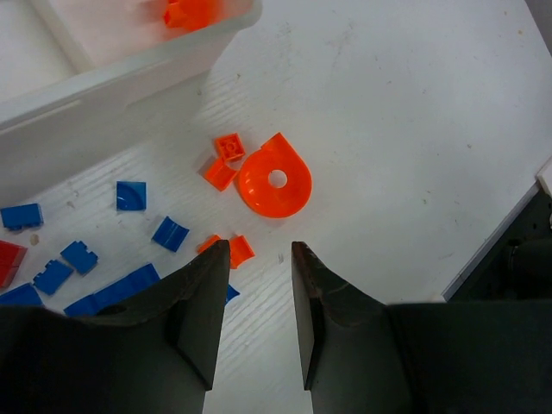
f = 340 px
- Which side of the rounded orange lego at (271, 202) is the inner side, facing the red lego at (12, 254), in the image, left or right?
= left
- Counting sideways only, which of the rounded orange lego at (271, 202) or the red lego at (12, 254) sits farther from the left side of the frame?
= the rounded orange lego
